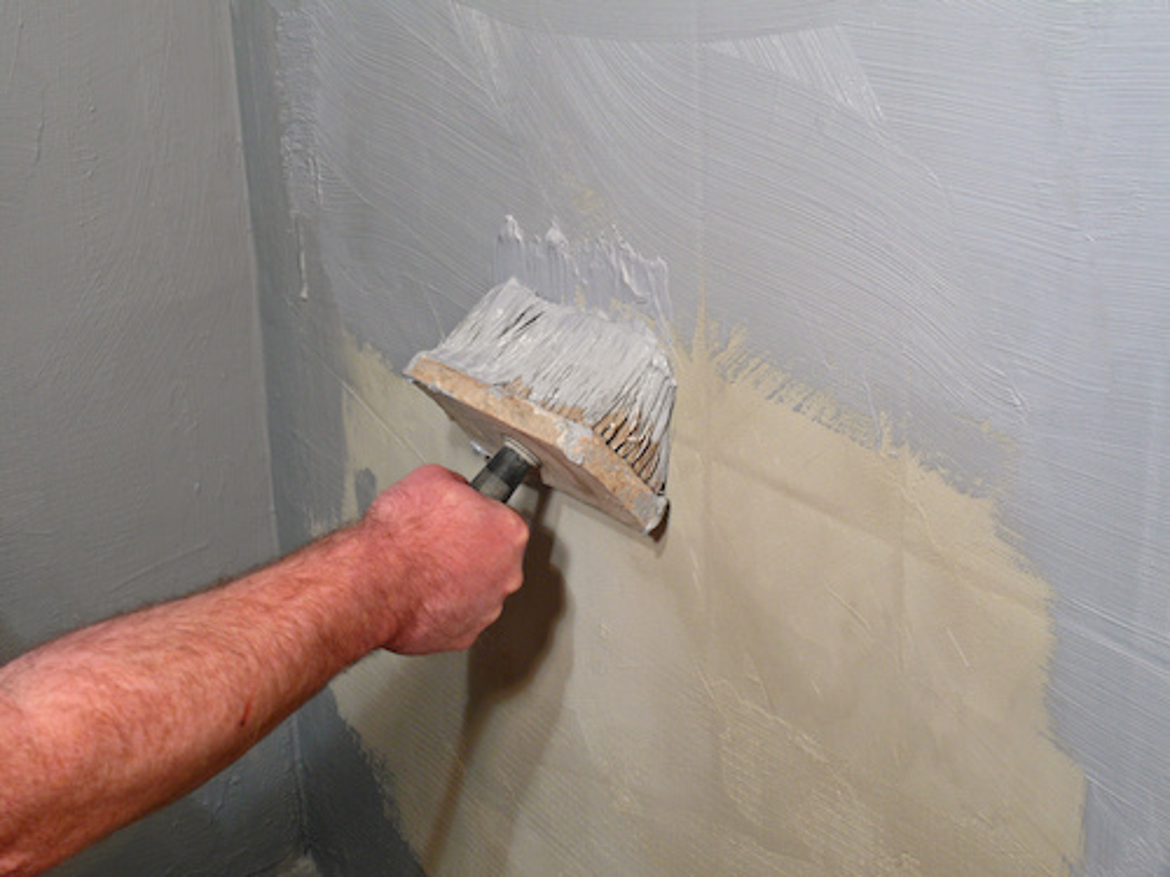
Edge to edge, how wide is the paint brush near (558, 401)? 14.5 centimeters
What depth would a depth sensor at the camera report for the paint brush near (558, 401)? 99.7 centimeters
